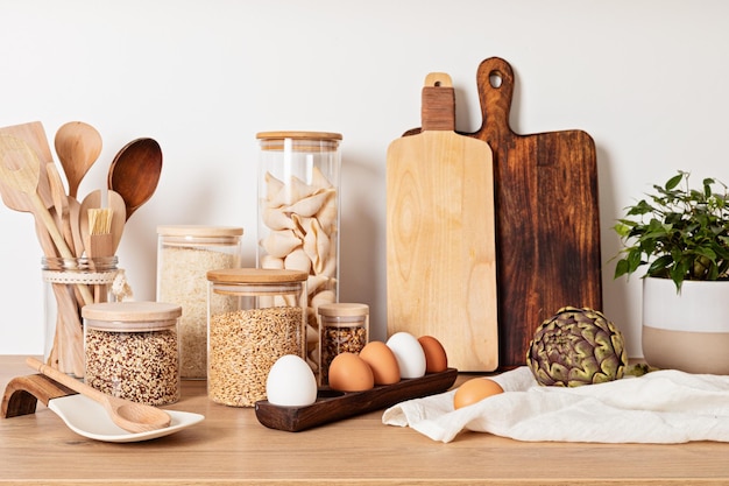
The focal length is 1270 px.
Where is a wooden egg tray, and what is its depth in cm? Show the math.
Pixel: (351, 401)
Endpoints: (260, 420), (455, 378)
Size in pixels = sqrt((455 - 260)^2 + (420 - 378)^2) = 199 px
True size ≈ 20.7 cm
Depth = focal length * true size / size in pixels = 1270 * 20.7 / 199 = 132.1 cm
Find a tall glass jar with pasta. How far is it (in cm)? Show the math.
Pixel: (301, 213)
Endpoints: (294, 132), (317, 370)
Size in pixels = sqrt((317 - 294)^2 + (370 - 132)^2) = 239 px
True size ≈ 28.6 cm
Depth = focal length * true size / size in pixels = 1270 * 28.6 / 239 = 152.0 cm
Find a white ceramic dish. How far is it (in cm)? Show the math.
Pixel: (104, 425)
Endpoints: (48, 407), (200, 421)
Size in pixels = sqrt((200 - 48)^2 + (421 - 407)^2) = 153 px
True size ≈ 15.3 cm
Depth = focal length * true size / size in pixels = 1270 * 15.3 / 153 = 127.0 cm
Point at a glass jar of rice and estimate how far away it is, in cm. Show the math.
Pixel: (192, 282)
Endpoints: (186, 378), (197, 226)
Size in pixels = sqrt((197 - 186)^2 + (378 - 226)^2) = 152 px
True size ≈ 17.9 cm
Depth = focal length * true size / size in pixels = 1270 * 17.9 / 152 = 149.6 cm
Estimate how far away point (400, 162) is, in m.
1.594
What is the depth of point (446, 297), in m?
1.572
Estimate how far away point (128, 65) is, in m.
1.632
